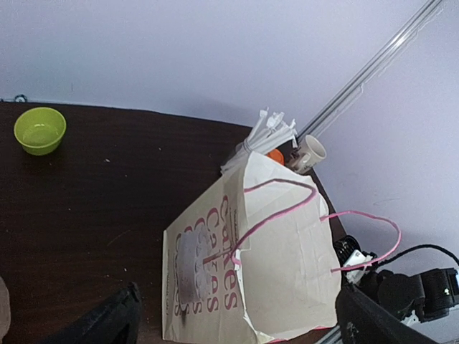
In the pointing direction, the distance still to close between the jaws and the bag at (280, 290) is 14.2 cm.
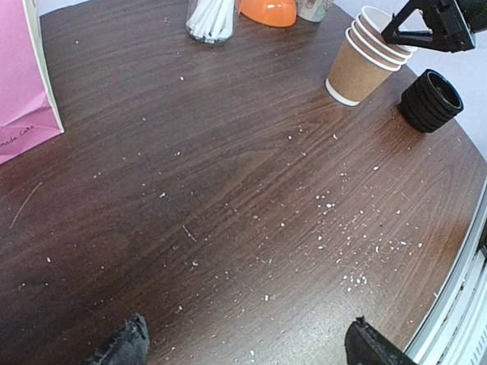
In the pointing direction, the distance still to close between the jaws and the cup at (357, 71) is 29.4 cm.
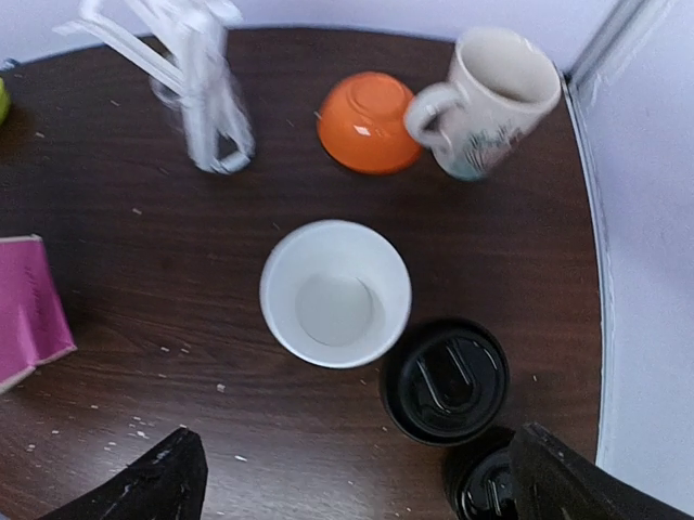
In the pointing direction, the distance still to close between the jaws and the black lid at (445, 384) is 10.4 cm.
